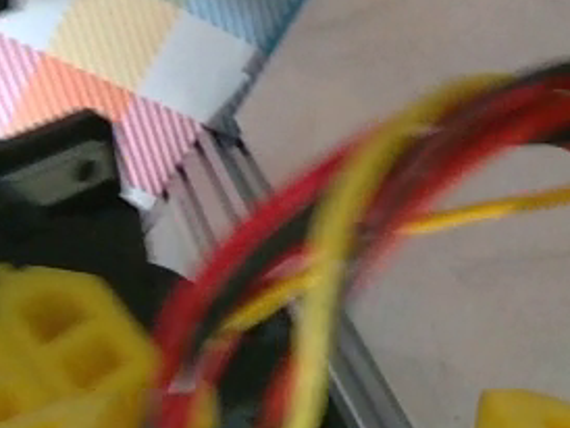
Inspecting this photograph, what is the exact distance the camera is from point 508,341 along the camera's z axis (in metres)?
0.389

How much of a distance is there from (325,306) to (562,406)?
0.027 metres

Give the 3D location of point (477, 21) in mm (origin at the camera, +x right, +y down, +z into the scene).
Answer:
(116, -115, 482)

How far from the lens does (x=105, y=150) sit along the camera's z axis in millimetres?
191

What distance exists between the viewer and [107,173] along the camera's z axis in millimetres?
193

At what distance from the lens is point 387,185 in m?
0.090

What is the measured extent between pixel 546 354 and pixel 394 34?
26.3cm

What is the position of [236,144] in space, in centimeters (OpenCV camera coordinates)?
(-4.4, -6.3, 73.0)

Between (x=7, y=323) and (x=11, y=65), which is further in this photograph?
(x=11, y=65)

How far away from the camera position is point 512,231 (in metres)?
0.407

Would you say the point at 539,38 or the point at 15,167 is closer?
the point at 15,167

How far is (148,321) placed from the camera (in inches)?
5.91

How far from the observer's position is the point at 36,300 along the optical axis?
14.7 cm

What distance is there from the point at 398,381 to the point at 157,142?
1.294ft

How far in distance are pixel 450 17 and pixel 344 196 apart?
44.6 centimetres

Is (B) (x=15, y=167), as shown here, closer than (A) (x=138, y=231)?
Yes

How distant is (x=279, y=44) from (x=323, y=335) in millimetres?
669

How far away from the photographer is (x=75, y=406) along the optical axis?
88 millimetres

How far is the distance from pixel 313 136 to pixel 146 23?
0.203 meters

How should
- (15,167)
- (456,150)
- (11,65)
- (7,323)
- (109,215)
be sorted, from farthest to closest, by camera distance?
(11,65) → (109,215) → (15,167) → (7,323) → (456,150)

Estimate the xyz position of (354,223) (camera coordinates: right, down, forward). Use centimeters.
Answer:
(0.8, 0.1, 8.9)

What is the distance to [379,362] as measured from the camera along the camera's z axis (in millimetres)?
458

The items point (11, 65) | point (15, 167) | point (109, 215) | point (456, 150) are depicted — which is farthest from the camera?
point (11, 65)
